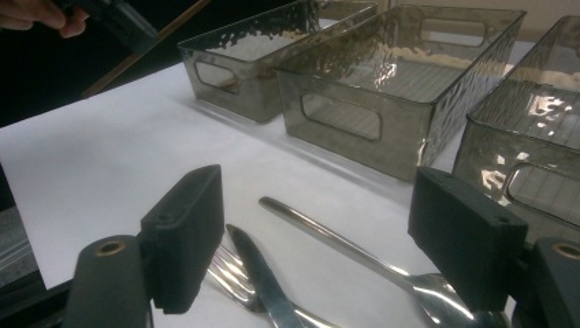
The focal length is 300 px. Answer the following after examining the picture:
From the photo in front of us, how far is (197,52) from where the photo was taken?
361mm

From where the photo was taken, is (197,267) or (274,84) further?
(274,84)

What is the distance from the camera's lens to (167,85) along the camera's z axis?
1.575 ft

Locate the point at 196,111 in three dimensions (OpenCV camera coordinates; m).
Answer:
(-0.125, -0.071, 0.400)

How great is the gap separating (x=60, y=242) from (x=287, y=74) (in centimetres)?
24.2

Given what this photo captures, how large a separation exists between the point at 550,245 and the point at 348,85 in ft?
0.619

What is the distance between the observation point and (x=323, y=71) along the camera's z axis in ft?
1.149

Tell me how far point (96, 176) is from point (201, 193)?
0.295 m

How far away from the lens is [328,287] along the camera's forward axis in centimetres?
19.0

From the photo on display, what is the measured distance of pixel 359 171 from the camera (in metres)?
0.271

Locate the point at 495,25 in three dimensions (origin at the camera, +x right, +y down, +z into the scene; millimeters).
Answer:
(253, -170, 361)

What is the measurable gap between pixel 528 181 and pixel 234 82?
293 mm

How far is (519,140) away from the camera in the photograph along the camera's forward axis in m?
0.162

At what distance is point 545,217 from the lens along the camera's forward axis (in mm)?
175

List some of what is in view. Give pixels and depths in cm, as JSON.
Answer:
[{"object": "spoon", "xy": [356, 257], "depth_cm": 20.4}]

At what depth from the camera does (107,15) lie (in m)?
0.259

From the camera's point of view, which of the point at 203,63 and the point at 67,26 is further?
the point at 203,63

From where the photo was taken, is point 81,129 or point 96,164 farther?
point 81,129
